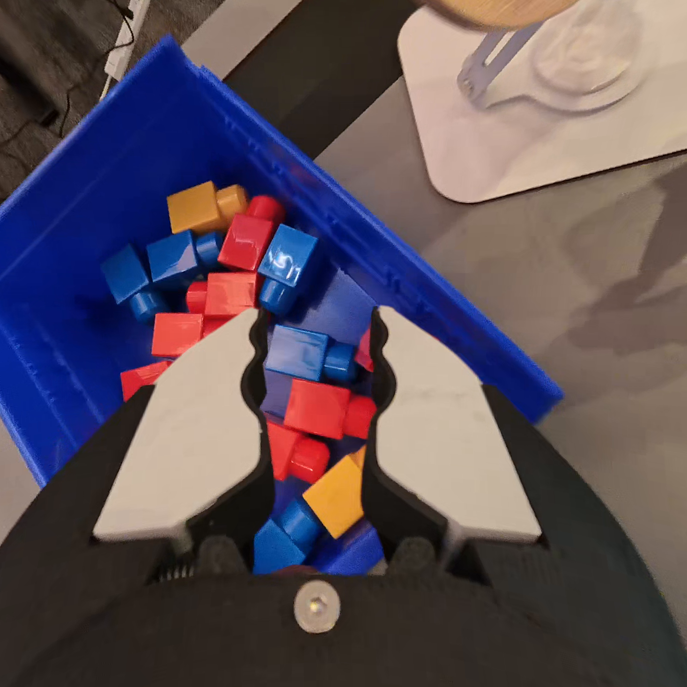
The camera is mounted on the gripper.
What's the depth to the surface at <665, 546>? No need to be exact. Around 23 cm.
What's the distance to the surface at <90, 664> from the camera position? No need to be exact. About 4 cm.
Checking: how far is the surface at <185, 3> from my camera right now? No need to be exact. The camera is 127 cm from the surface at <185, 3>.
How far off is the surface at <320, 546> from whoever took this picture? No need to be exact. Maybe 25 cm.
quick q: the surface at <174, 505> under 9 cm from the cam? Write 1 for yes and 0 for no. 1
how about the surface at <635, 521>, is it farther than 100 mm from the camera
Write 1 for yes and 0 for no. 1
